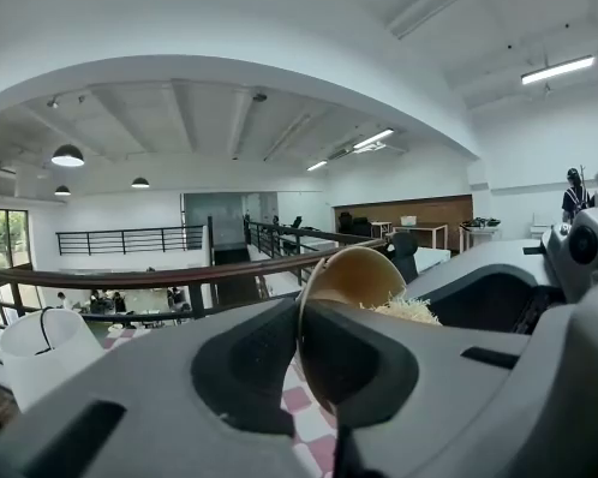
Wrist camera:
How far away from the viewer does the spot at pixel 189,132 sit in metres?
3.93

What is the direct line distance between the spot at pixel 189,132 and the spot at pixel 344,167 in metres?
5.45

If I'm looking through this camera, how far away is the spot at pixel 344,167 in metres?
6.53

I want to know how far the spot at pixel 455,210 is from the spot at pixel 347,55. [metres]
4.28

